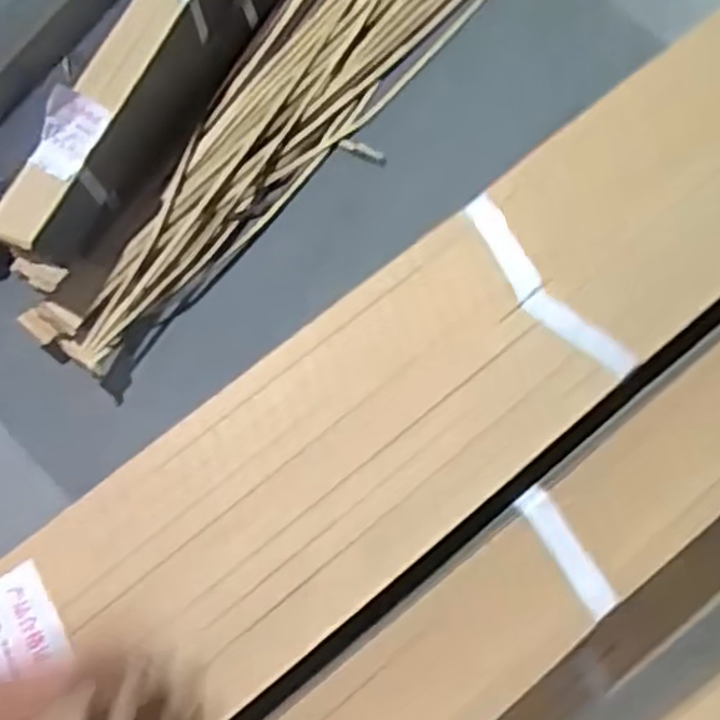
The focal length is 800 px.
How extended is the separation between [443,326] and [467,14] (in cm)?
81.8

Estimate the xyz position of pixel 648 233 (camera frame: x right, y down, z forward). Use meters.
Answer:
(0.215, -0.093, 0.581)

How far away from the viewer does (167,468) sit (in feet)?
1.843

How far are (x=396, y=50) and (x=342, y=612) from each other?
91.8cm

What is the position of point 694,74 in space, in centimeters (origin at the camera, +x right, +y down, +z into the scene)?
(26.4, -22.4, 61.5)

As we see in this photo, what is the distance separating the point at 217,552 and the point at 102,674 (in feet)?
0.324

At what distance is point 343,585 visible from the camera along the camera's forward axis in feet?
1.685

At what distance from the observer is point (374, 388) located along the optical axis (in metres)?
0.569

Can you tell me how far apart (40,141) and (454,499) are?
737mm

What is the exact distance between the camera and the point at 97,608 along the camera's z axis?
52.9 centimetres

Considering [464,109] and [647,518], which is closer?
[647,518]

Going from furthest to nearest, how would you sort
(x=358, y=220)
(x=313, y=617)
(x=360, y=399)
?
(x=358, y=220) > (x=360, y=399) > (x=313, y=617)

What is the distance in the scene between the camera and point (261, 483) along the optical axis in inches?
21.68

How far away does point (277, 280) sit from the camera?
114.3cm

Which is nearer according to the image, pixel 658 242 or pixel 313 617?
pixel 313 617

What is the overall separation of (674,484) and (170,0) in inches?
35.01

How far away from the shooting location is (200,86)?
1096 millimetres

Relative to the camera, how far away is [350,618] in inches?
19.95

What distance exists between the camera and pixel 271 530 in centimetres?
53.5

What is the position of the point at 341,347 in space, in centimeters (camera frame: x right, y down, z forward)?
(-1.2, -0.9, 58.4)

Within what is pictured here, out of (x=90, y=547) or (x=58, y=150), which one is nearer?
(x=90, y=547)

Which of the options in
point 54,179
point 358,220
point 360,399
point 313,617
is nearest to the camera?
point 313,617

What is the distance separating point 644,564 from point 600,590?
0.119 feet
